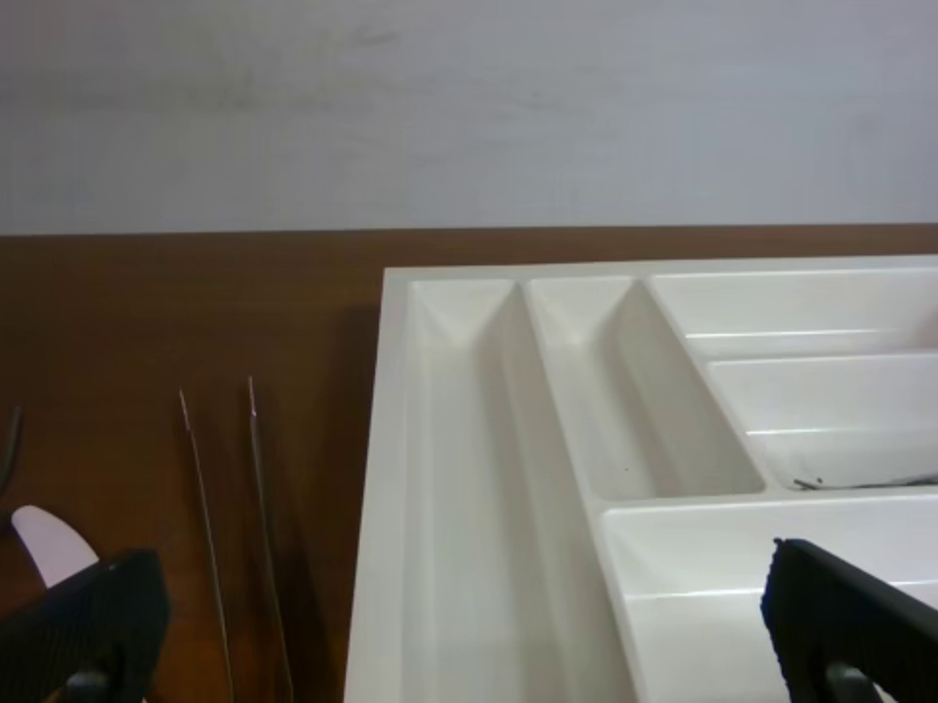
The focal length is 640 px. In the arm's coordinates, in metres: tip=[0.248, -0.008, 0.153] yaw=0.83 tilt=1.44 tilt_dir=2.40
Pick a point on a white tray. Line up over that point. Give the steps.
White tray: at (614, 399)
Going straight down, the gripper lands: below the picture
Gap right in the picture ≈ 0.090 m
Gap up in the picture ≈ 0.247 m
Picture right, in the arm's axes = (cos(yaw), sin(yaw)) = (cos(0.83), sin(0.83)) = (0.675, 0.738)
Picture up, in the arm's axes = (-sin(yaw), cos(yaw)) = (-0.738, 0.675)
Move = gap right · picture right + gap up · picture up = 0.090 · (0.675, 0.738) + 0.247 · (-0.738, 0.675) = (-0.122, 0.233) m
Target = tip + move = (0.248, -0.008) + (-0.122, 0.233) = (0.126, 0.225) m
Distance to move = √((-0.122)² + 0.233²) = 0.263 m
Already lined up (within 0.02 m)? 0.263 ≥ 0.02, so no
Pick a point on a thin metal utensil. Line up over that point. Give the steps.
Thin metal utensil: at (215, 575)
Going straight down, the gripper lands: below the picture
Gap right in the picture ≈ -0.112 m
Gap up in the picture ≈ 0.122 m
Picture right, in the arm's axes = (cos(yaw), sin(yaw)) = (cos(0.83), sin(0.83)) = (0.675, 0.738)
Picture up, in the arm's axes = (-sin(yaw), cos(yaw)) = (-0.738, 0.675)
Move = gap right · picture right + gap up · picture up = -0.112 · (0.675, 0.738) + 0.122 · (-0.738, 0.675) = (-0.166, 0.000) m
Target = tip + move = (0.248, -0.008) + (-0.166, 0.000) = (0.082, -0.008) m
Distance to move = √((-0.166)² + 0.000²) = 0.166 m
Already lined up (within 0.02 m)? 0.166 ≥ 0.02, so no
